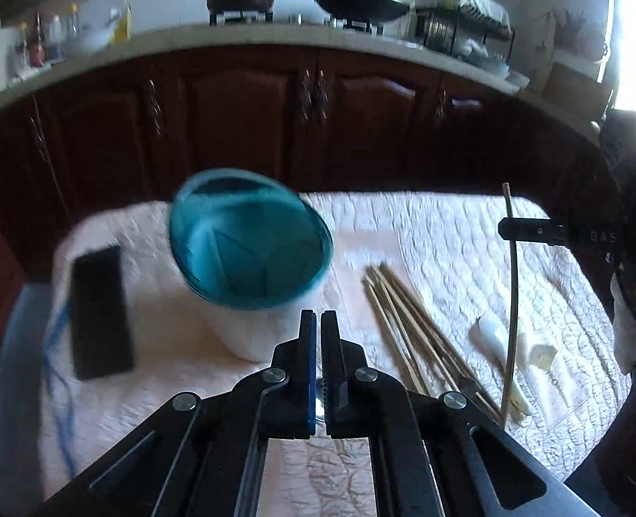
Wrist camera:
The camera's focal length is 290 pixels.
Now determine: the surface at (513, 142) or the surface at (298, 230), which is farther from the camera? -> The surface at (513, 142) sits farther back.
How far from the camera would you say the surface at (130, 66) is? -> Maybe 45.5 cm.
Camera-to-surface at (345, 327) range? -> About 29.3 cm.
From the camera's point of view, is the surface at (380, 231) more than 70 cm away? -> nope
